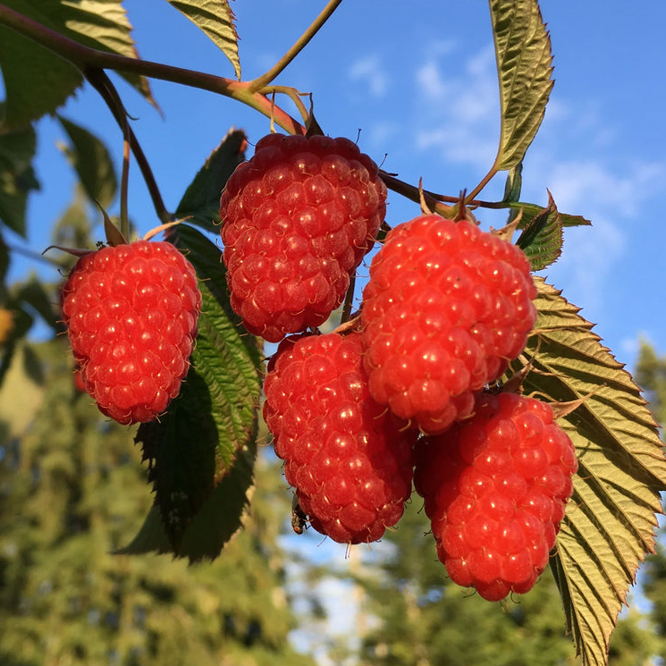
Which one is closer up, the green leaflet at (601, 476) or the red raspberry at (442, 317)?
red raspberry
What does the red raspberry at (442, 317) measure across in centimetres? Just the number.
1.8
